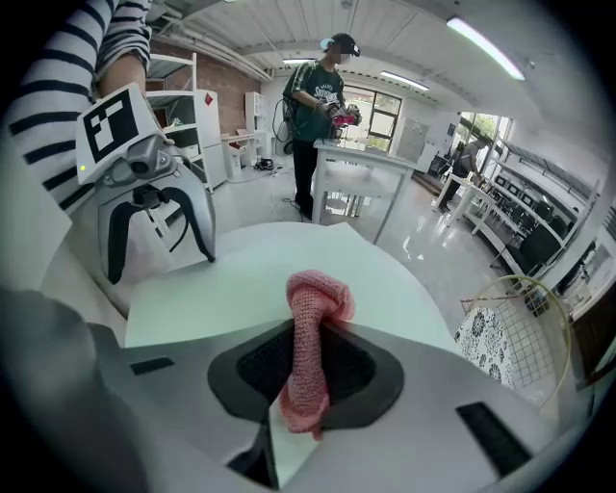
Q: Find the distance between the point at (435,287) and the camera.
A: Approximately 102.1 cm.
Q: Camera distance of the point at (264,281)?
A: Approximately 14.2 cm.
Q: Give the depth of the pink knitted cloth relative to the camera. Not visible? Then just say n/a.
A: Approximately 9.3 cm.
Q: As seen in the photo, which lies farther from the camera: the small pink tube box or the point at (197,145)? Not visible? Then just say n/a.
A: n/a
